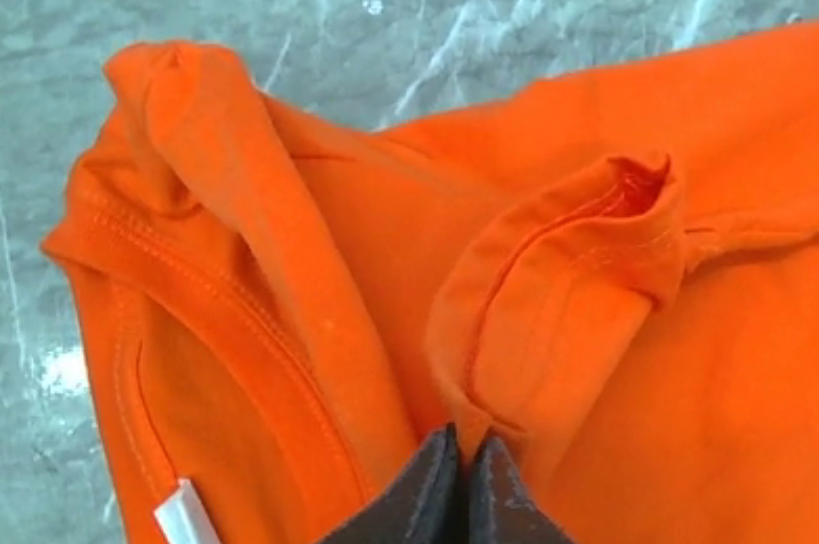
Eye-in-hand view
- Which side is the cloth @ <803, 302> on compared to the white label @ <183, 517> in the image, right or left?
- Right
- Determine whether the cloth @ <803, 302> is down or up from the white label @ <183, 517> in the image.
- Up
